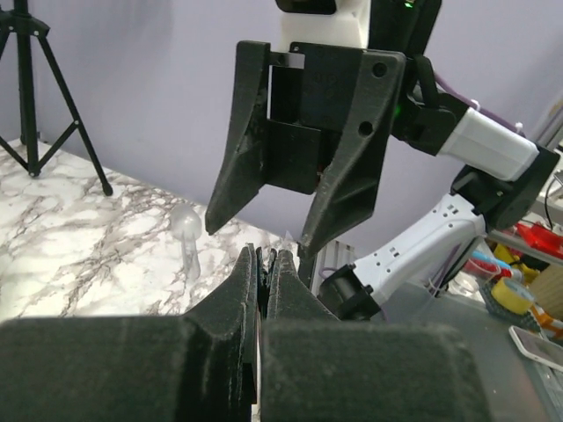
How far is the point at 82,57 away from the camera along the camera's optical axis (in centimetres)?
73.7

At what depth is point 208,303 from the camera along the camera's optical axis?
9.0 centimetres

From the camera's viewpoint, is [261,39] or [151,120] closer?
[261,39]

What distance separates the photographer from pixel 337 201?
0.646 ft

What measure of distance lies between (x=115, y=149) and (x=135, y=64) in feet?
0.705

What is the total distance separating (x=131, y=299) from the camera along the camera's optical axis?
0.538 metres

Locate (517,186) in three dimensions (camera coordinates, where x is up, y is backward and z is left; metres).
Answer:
(0.037, -0.441, -0.302)

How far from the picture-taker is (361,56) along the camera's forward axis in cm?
20.2

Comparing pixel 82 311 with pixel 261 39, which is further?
pixel 261 39

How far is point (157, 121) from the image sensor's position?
2.549 feet

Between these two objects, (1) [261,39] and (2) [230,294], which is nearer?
(2) [230,294]

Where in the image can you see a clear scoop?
(186, 238)

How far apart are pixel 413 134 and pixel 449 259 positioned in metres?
0.581

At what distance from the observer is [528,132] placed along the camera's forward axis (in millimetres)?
641

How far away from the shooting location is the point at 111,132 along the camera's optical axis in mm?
811

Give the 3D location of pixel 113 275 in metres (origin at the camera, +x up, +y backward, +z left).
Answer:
(-0.099, -0.563, 0.281)

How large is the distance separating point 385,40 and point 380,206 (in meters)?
0.557

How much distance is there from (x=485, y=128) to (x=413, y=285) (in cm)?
52.8
